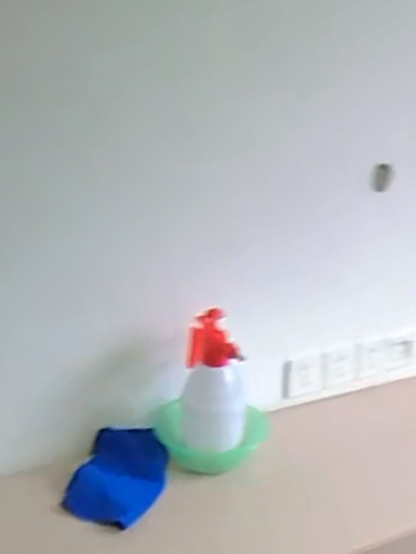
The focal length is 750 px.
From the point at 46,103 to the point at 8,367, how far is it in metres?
0.52

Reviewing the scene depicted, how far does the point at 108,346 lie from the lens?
1.29m

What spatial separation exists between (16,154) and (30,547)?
586 mm

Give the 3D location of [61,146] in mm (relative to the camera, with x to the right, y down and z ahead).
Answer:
(-182, -162, 946)

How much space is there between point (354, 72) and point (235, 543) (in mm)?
779

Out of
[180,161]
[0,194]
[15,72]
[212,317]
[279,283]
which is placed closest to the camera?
[15,72]

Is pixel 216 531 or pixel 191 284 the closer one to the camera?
pixel 216 531

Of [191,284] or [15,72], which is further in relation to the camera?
[191,284]

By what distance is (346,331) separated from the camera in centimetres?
154.5

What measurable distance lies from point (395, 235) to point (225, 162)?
0.52 metres

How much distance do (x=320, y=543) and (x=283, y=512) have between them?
0.09 meters

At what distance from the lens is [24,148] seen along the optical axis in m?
0.91

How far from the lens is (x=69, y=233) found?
1.10m

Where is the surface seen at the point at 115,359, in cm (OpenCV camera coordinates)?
(-16.2, 14.5, 132.0)

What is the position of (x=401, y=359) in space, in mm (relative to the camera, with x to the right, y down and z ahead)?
(420, 180, 1623)

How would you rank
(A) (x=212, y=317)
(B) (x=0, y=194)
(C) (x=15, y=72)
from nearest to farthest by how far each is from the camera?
(C) (x=15, y=72)
(B) (x=0, y=194)
(A) (x=212, y=317)

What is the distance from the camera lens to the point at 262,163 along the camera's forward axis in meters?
1.23

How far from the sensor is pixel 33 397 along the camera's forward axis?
1264 mm

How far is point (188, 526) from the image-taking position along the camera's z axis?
1.17 m

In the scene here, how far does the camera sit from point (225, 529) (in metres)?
1.17

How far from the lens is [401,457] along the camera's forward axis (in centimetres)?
138.3

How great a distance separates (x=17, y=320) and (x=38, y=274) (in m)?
0.09

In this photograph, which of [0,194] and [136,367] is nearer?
[0,194]
